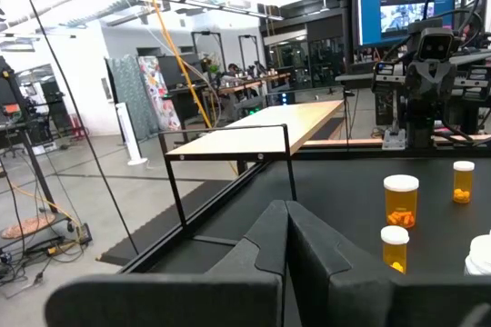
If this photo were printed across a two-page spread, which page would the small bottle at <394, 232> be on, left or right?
right
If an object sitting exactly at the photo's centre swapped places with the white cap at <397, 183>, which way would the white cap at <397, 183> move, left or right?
left
